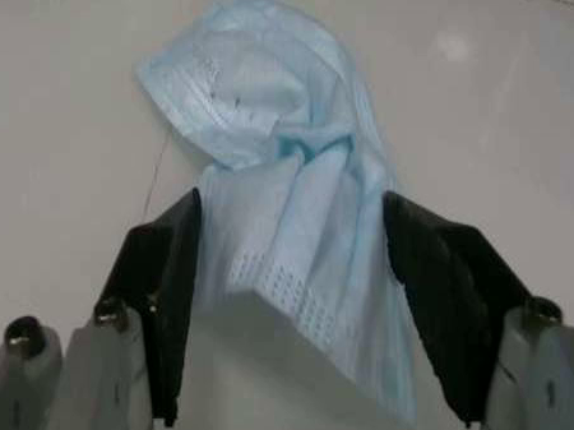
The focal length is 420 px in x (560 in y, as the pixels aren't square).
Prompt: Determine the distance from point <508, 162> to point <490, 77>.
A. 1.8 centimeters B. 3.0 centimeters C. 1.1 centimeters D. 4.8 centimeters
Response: D.

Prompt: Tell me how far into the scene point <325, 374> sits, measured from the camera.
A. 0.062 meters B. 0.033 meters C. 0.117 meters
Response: C.

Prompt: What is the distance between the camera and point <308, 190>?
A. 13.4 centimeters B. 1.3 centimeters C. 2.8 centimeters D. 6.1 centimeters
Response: A.

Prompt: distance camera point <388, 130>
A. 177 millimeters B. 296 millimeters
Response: A.

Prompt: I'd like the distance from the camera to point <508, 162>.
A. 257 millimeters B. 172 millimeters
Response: B.

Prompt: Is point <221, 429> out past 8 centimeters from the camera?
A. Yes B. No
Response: A.

